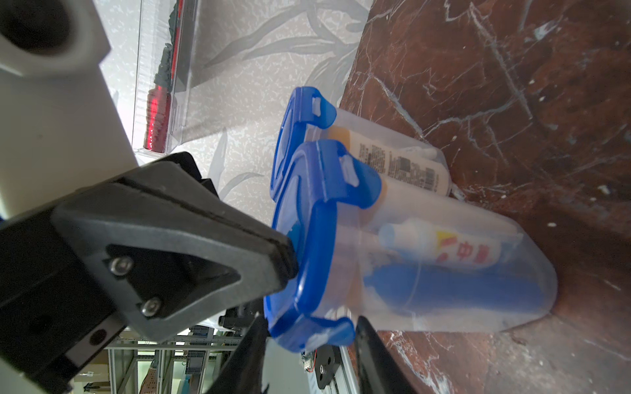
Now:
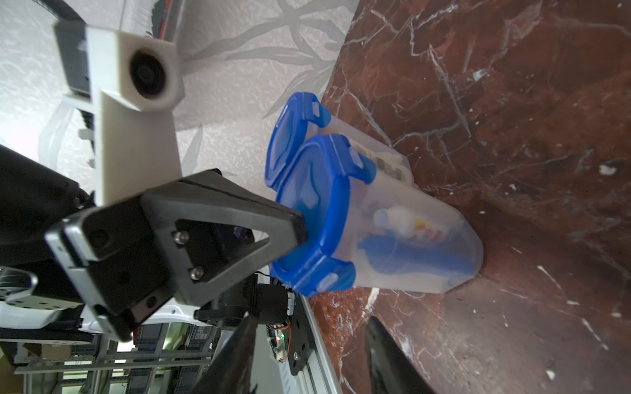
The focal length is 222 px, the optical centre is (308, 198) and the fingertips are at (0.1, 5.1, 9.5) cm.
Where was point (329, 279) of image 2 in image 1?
[316, 339]
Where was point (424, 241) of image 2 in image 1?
[462, 263]
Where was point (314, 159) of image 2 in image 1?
[302, 174]
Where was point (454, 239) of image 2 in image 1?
[510, 260]
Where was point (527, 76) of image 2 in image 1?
[628, 21]
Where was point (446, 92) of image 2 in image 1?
[494, 61]
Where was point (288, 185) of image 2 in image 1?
[283, 201]
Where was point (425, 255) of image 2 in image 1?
[467, 285]
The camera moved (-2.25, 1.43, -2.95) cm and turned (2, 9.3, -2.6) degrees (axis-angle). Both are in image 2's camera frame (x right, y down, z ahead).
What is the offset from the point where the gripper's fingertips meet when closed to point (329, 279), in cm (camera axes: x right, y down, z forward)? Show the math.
Match in image 1: (316, 339)
Lens distortion: small
Without the rotation = (316, 339) rotated by (-2, -9.3, 2.6) degrees = (273, 351)
Shift in y = 351 - 279 = 72 px
Pixels from centre = 351 - 198 = 153 px
Depth = (focal length * move down - pixels from centre * move ahead) / shift = (222 * 1.43 - 153 * (-2.95)) / 72 = (317.46 - (-451.35)) / 72 = 768.81 / 72 = 10.7 cm
Right of the camera ~ 1.0 cm
Down from the camera ~ 3.7 cm
Offset = (right, down, depth) - fingertips = (1.0, 3.7, 10.7) - (0.1, 5.1, 9.5) = (0.9, -1.4, 1.2) cm
Would closing now pinch that exact spot? no
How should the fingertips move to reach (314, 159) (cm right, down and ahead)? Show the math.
Match in image 1: (302, 174)
Lens distortion: small
Without the rotation = (302, 174) rotated by (-2, -9.3, 2.6) degrees = (266, 180)
Shift in x = 266 - 314 = -48 px
Pixels from centre = 266 - 308 = -42 px
Depth = (focal length * move right - pixels from centre * move ahead) / shift = (222 * (-2.25) - (-42) * (-2.95)) / (-48) = (-499.5 - 123.9) / (-48) = -623.4 / (-48) = 13.0 cm
Right of the camera ~ 0.4 cm
Down from the camera ~ -2.1 cm
Offset = (right, down, depth) - fingertips = (0.4, -2.1, 13.0) - (0.1, 5.1, 9.5) = (0.3, -7.2, 3.5) cm
Would closing now pinch that exact spot? no
